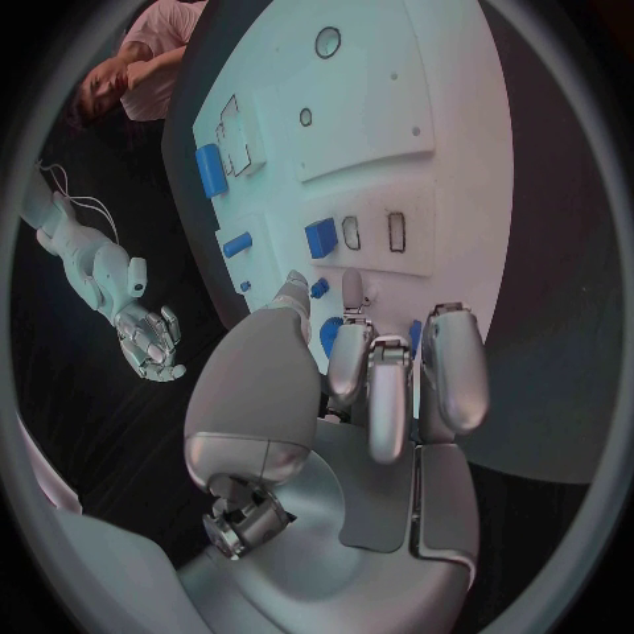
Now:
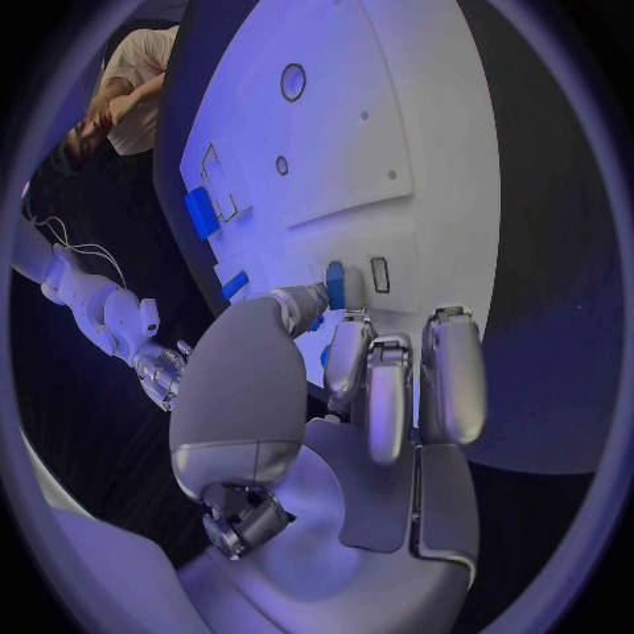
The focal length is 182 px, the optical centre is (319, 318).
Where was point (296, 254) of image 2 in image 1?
[308, 210]
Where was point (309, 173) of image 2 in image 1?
[333, 125]
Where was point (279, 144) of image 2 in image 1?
[305, 97]
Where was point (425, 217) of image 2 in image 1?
[445, 176]
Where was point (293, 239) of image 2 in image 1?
[307, 195]
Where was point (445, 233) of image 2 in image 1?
[463, 194]
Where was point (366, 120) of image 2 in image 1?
[395, 81]
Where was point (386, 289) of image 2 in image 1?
[401, 248]
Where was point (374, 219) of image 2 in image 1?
[394, 175]
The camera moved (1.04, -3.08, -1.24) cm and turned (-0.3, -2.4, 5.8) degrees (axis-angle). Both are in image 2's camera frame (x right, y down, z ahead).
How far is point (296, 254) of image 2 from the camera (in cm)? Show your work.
In image 1: (308, 210)
Lens distortion: too large to triangulate
Estimated depth ≈ 17.1 cm
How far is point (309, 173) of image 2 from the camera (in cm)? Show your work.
In image 1: (333, 125)
Lens distortion: too large to triangulate
Estimated depth ≈ 11.6 cm
